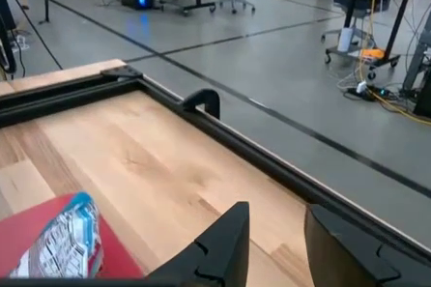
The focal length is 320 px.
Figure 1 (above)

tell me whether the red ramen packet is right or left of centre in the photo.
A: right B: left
B
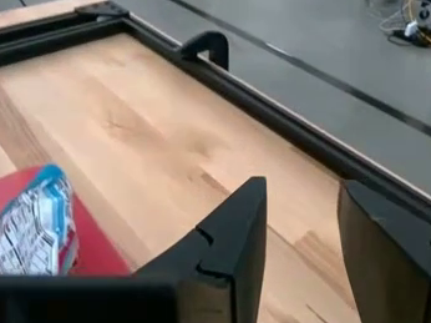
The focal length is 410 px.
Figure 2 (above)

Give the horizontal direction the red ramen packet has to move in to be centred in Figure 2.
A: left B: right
B
